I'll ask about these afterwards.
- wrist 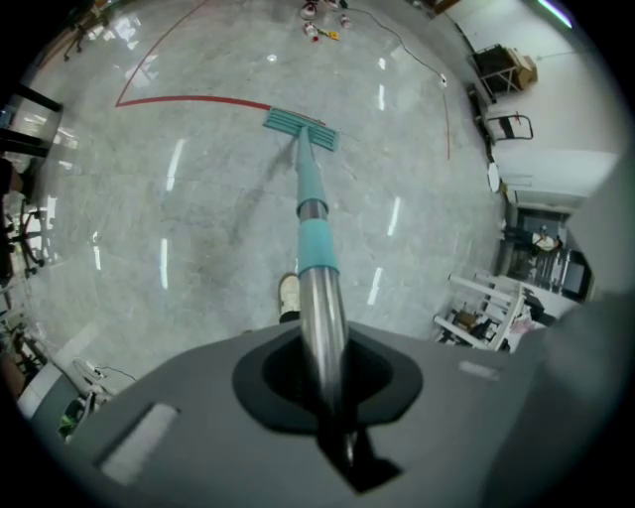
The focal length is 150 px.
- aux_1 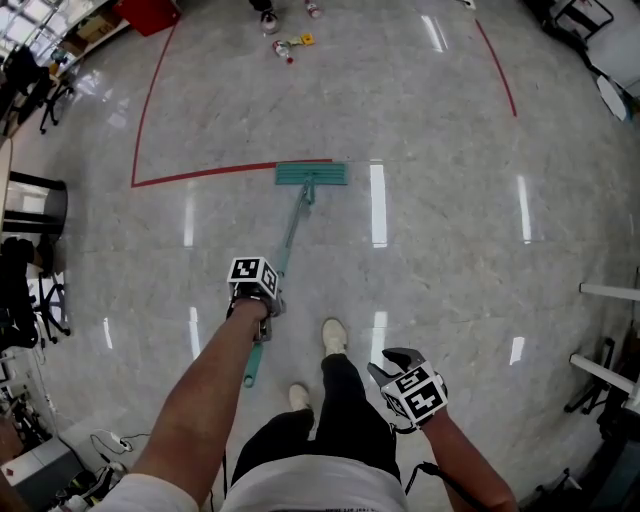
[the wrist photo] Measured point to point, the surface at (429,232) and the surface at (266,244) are 108.7 cm apart.
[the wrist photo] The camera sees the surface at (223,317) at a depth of 60.8 cm.
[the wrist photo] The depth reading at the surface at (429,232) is 93.8 cm.
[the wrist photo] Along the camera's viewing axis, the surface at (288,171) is 57.2 cm out.
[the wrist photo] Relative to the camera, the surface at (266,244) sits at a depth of 61.0 cm.
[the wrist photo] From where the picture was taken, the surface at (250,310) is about 64.4 cm away.
